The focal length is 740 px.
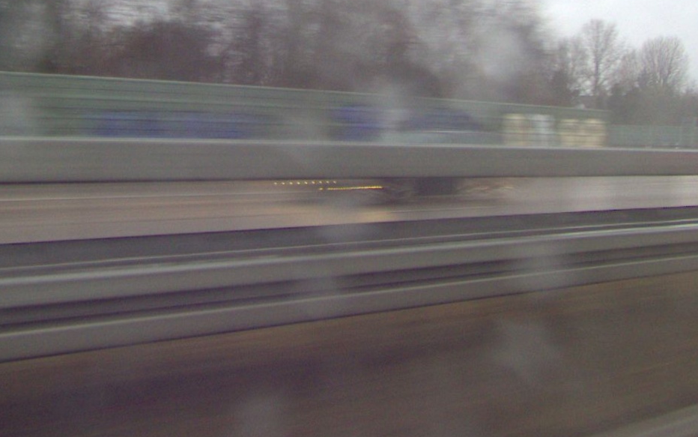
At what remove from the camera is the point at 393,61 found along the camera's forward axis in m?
27.4

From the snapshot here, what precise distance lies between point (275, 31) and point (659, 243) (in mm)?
18653

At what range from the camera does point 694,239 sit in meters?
5.85

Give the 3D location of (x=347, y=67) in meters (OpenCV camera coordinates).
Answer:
(-0.07, -4.70, 23.71)

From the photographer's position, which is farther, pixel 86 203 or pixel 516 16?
pixel 516 16

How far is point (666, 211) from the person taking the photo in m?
6.97

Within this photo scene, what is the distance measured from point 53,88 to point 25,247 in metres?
15.8

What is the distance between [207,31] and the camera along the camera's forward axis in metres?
24.3

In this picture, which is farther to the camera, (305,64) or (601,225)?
(305,64)

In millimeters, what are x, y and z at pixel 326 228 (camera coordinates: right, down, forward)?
(-141, 55, 4527)

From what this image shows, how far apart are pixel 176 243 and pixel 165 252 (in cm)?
17

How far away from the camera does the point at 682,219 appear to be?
19.1 ft

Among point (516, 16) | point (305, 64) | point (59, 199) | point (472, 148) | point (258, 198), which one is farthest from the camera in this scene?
point (516, 16)

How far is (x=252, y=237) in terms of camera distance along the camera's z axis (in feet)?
14.2

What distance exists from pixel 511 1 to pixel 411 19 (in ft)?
35.1

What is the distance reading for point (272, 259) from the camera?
384cm

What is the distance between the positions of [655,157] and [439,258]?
2364 mm

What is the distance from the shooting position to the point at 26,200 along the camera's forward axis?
2.90 metres

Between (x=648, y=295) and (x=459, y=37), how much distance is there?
29357mm

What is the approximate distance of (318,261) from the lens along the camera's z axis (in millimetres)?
3668

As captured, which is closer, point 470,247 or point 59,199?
point 59,199

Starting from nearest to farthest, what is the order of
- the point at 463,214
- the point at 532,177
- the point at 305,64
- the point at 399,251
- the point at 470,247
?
the point at 399,251, the point at 470,247, the point at 532,177, the point at 463,214, the point at 305,64

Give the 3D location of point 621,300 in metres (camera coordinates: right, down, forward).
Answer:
(2.15, 0.61, 6.35)
